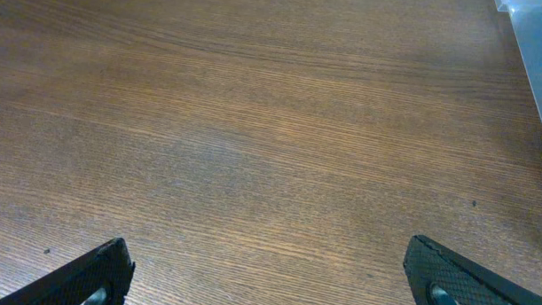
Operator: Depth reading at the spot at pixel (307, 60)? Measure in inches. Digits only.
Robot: 11.5
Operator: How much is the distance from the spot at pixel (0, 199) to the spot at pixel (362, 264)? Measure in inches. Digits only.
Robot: 11.7
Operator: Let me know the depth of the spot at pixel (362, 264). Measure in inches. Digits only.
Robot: 8.0
